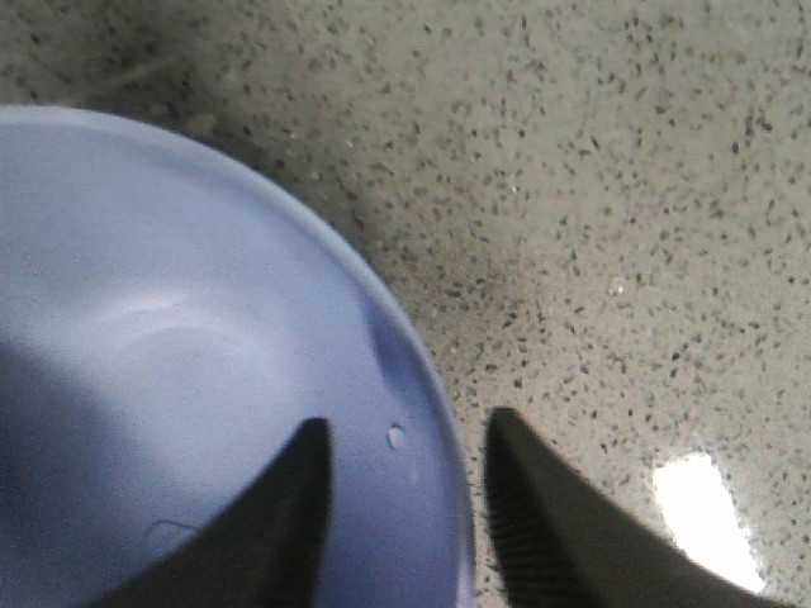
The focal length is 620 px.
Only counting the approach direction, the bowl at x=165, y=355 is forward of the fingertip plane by 5.8 cm.
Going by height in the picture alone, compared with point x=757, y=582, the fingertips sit higher.
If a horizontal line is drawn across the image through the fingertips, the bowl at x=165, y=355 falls above it.
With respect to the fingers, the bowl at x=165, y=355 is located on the left.
